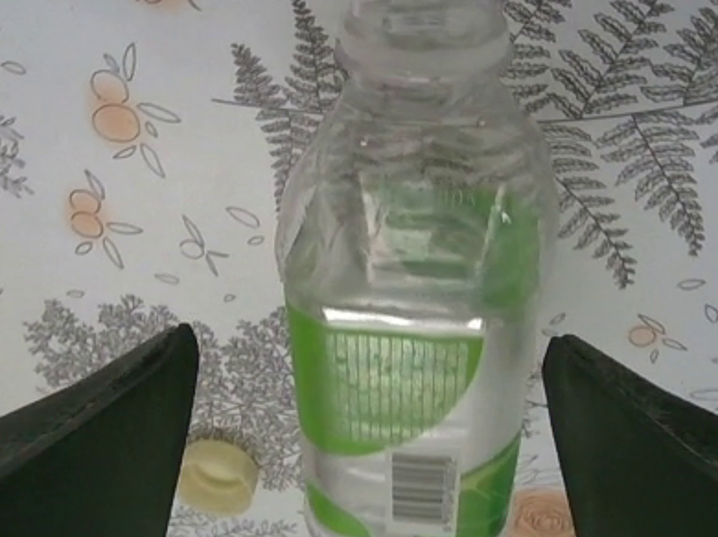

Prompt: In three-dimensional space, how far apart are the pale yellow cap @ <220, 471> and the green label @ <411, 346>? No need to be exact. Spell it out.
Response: fifteen centimetres

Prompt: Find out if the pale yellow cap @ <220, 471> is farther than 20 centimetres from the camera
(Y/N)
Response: Y

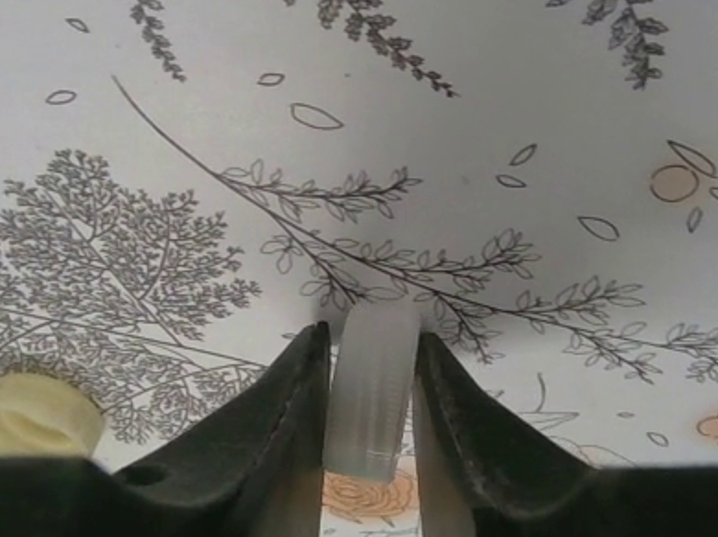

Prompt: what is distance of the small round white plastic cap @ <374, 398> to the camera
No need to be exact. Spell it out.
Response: fourteen centimetres

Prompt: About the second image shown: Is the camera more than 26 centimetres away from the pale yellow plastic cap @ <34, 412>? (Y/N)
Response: N

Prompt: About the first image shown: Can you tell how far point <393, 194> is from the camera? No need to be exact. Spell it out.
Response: thirteen centimetres

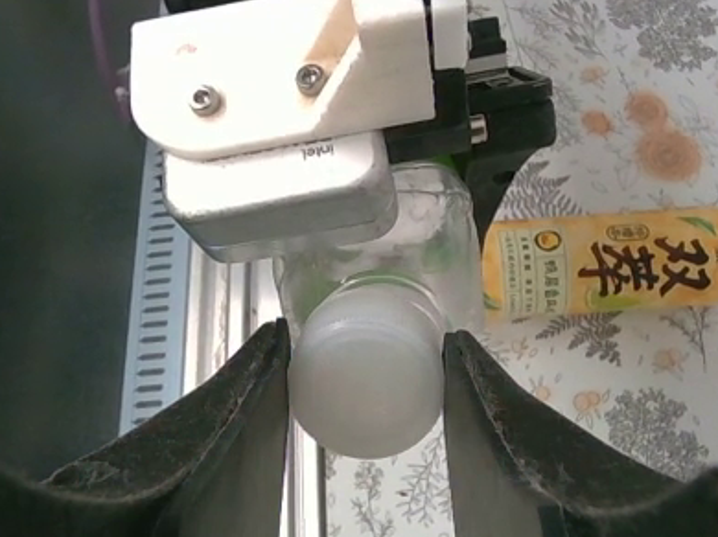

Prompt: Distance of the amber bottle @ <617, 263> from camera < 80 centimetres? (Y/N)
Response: Y

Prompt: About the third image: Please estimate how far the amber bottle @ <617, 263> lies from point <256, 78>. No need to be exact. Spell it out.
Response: thirty-four centimetres

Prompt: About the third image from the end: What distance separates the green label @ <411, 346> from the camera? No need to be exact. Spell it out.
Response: fourteen centimetres

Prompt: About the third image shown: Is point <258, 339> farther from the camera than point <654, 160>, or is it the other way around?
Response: point <654, 160>

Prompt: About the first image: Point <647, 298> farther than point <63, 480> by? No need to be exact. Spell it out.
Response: eleven centimetres

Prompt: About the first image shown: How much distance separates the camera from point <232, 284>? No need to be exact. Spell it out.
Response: twenty-two centimetres

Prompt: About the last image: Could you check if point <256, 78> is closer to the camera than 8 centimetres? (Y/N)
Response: N

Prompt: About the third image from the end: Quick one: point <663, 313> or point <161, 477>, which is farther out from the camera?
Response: point <663, 313>

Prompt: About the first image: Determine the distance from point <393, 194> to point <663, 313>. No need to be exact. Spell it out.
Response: eleven centimetres

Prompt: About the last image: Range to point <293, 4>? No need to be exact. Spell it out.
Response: fourteen centimetres

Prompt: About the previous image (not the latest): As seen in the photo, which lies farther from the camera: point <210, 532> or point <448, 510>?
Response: point <448, 510>

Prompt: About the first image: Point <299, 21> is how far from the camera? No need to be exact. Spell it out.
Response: seventeen centimetres

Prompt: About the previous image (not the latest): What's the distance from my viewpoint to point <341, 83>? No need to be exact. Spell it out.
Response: eleven centimetres

